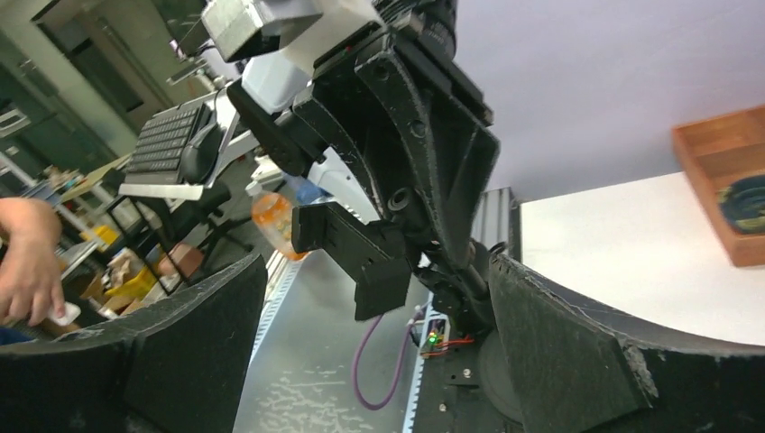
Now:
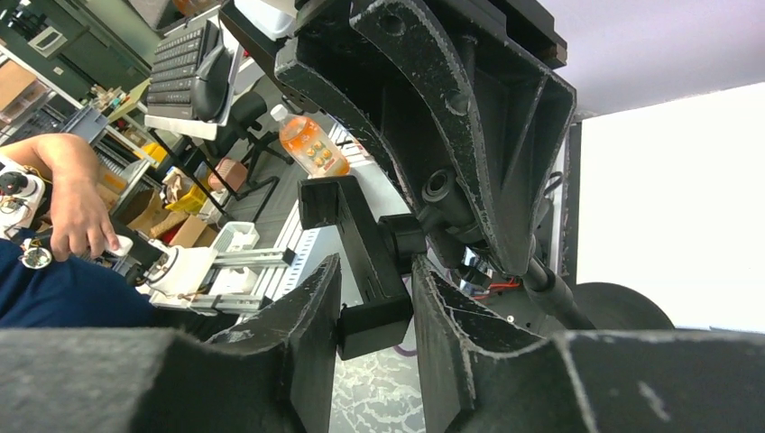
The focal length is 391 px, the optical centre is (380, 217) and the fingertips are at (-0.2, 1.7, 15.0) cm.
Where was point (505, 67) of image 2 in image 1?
[451, 116]
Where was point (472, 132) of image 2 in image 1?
[427, 149]
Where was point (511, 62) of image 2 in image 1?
[454, 112]
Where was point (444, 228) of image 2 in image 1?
[405, 233]
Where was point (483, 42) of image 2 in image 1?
[437, 95]
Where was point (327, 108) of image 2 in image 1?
[327, 136]
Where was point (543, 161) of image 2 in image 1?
[477, 185]
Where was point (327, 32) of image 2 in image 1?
[334, 82]
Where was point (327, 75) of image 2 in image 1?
[331, 110]
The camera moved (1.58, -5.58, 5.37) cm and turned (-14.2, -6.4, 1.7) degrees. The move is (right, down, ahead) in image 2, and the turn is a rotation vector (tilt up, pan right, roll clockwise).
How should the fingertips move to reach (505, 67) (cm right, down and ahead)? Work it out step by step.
In image 1: (451, 116)
Lens distortion: small
Corrected for the turn = (451, 116) rotated by (14.2, 6.4, -1.7) degrees = (503, -5)
Shift in y = -5 - 67 = -72 px
Pixels from centre = -5 - 217 = -222 px
Depth = (focal length × move down - pixels from centre × move ahead) / shift = (391 × (-5.58) - (-222) × 5.37) / (-72) = (-2181.78 - (-1192.14)) / (-72) = -989.64 / (-72) = 13.7 cm
Right of the camera = (x - centre x) × depth / focal length = (505 - 380) × 13.7 / 391 = 4.4 cm
Down from the camera = (y - centre y) × depth / focal length = (67 - 217) × 13.7 / 391 = -5.3 cm
From the fingertips = (right, down, depth) - fingertips = (4.4, -5.3, 13.7) - (-0.2, 1.7, 15.0) = (4.6, -7.0, -1.3) cm
Between the fingers? no
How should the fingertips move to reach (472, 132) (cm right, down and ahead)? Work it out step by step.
In image 1: (427, 149)
Lens distortion: small
Corrected for the turn = (427, 149) rotated by (14.2, 6.4, -1.7) degrees = (474, 37)
Shift in y = 37 - 132 = -95 px
Pixels from centre = 37 - 217 = -180 px
Depth = (focal length × move down - pixels from centre × move ahead) / shift = (391 × (-5.58) - (-180) × 5.37) / (-95) = (-2181.78 - (-966.6)) / (-95) = -1215.18 / (-95) = 12.8 cm
Right of the camera = (x - centre x) × depth / focal length = (472 - 380) × 12.8 / 391 = 3.0 cm
Down from the camera = (y - centre y) × depth / focal length = (132 - 217) × 12.8 / 391 = -2.8 cm
From the fingertips = (right, down, depth) - fingertips = (3.0, -2.8, 12.8) - (-0.2, 1.7, 15.0) = (3.2, -4.5, -2.2) cm
Between the fingers? no
